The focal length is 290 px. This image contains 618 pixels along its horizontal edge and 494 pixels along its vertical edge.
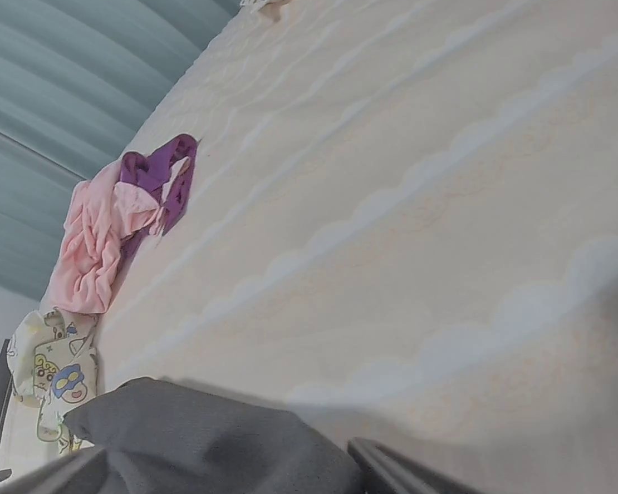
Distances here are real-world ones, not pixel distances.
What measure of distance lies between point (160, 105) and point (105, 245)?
2.854 ft

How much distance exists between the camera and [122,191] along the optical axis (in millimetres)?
306

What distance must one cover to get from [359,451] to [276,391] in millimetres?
56

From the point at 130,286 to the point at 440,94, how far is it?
34.1 cm

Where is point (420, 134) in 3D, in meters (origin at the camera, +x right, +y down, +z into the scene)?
(0.059, -0.058, 0.152)

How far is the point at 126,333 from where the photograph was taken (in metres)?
0.25

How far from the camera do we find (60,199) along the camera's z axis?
1404 millimetres

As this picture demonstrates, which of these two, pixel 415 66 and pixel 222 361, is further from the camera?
pixel 415 66

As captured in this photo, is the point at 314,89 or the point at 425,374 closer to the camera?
the point at 425,374

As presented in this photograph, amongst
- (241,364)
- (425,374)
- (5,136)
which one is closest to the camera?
(425,374)

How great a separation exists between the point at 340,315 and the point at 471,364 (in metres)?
0.06

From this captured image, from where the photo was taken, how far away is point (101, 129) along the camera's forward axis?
125.7cm

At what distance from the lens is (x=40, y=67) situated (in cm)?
91.4

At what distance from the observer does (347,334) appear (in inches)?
4.78

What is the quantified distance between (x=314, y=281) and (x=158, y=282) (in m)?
0.18

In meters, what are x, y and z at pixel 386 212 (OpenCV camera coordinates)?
(0.037, -0.016, 0.142)

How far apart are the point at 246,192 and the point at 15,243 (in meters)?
2.41

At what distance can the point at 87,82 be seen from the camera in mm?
1079

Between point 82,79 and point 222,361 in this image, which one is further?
point 82,79

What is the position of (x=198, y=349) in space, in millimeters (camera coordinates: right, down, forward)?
(-70, 66, 169)

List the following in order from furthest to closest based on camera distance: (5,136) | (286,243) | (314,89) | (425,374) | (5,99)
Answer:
(5,136)
(5,99)
(314,89)
(286,243)
(425,374)

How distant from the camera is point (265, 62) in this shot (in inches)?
14.23

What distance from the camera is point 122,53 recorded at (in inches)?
42.11
